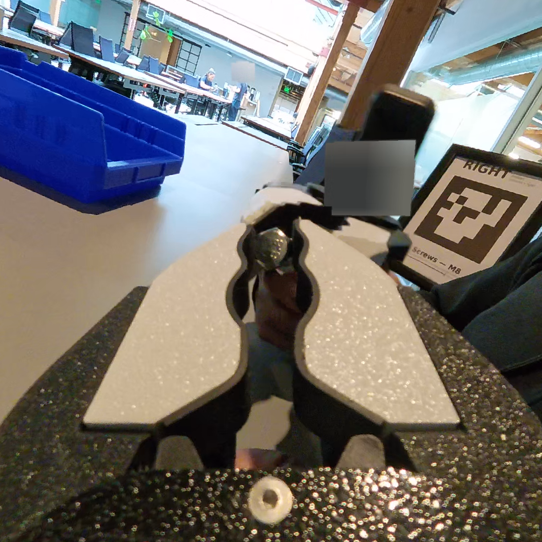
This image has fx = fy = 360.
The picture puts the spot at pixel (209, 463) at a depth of 18.1 cm.
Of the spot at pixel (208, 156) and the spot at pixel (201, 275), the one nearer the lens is the spot at pixel (201, 275).
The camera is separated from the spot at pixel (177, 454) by 6.0 cm.
